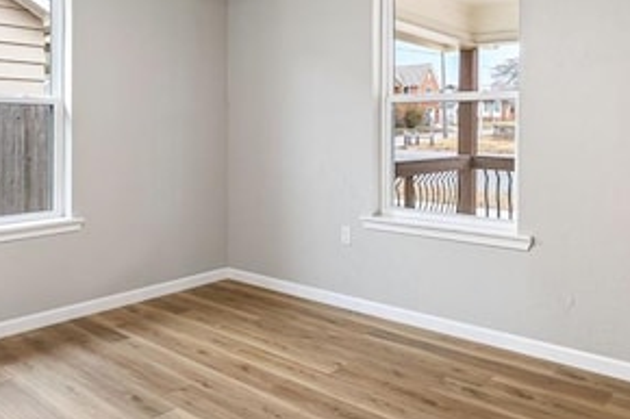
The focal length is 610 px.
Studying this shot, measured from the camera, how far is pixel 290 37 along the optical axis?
4.38 metres

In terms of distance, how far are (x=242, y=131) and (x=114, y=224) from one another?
50.0 inches

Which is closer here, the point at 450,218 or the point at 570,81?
the point at 570,81

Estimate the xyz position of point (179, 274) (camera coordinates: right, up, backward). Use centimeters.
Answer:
(-105, -48, -465)

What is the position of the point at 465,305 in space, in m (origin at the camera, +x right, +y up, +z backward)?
(0.88, -0.54, -3.77)

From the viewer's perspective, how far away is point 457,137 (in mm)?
3873

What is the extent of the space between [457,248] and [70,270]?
2444 mm

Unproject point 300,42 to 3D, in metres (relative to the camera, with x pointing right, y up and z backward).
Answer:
(-0.11, 1.24, -4.33)

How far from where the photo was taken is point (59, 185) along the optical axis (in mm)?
3874

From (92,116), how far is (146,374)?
176 centimetres

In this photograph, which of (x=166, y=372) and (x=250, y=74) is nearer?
(x=166, y=372)

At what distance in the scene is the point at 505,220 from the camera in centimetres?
371

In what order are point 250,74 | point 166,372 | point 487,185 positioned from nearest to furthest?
point 166,372 < point 487,185 < point 250,74

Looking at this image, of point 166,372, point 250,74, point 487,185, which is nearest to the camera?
point 166,372

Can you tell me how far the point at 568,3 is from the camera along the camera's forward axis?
3200 mm

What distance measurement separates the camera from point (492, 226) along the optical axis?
370cm

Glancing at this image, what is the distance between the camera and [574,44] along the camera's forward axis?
321 cm

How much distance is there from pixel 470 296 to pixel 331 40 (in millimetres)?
1916

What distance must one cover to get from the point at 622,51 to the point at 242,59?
106 inches

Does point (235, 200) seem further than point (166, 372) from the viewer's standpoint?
Yes

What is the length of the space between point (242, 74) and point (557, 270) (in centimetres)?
266

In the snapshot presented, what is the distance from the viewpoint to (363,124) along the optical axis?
4.11 metres

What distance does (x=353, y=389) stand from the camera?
10.0 feet
